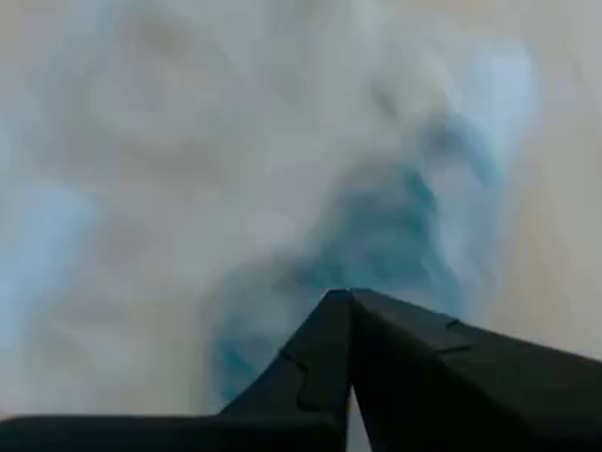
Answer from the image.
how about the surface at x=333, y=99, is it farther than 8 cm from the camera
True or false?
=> true
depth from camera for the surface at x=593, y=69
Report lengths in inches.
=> 7.1 in
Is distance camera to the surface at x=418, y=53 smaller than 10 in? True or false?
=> true
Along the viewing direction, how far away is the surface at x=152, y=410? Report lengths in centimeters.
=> 13.1 cm
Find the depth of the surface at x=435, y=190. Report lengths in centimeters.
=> 15.9 cm
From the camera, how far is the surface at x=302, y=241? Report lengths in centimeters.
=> 15.0 cm
